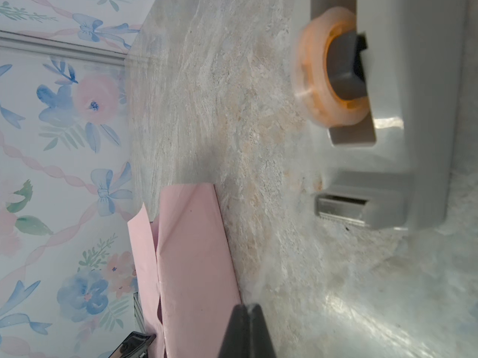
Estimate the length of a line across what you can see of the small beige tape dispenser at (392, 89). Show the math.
True size ≈ 7.0 cm
Opposite edges: (292, 86), (458, 91)
Apparent size = sqrt((458 - 292)^2 + (91 - 86)^2) = 166 px
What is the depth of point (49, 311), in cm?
73.0
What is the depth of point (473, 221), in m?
0.11
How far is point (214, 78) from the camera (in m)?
0.29
